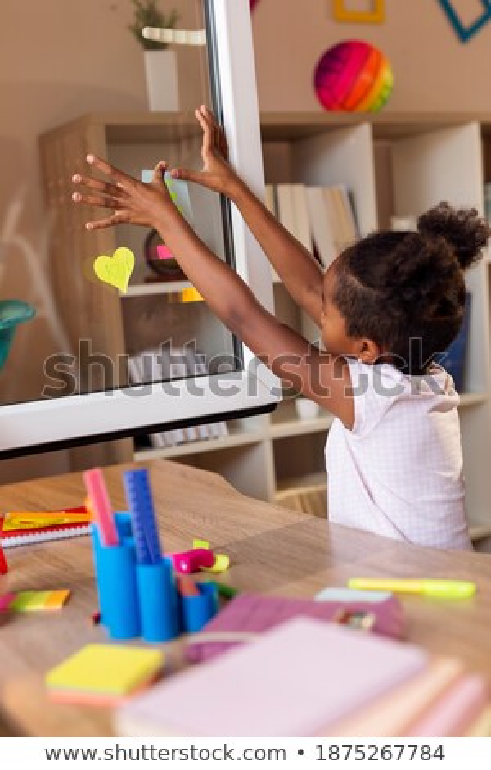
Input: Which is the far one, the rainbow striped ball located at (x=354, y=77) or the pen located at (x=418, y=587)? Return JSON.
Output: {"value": "rainbow striped ball"}
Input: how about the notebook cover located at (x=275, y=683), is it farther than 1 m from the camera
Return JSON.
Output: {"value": true}
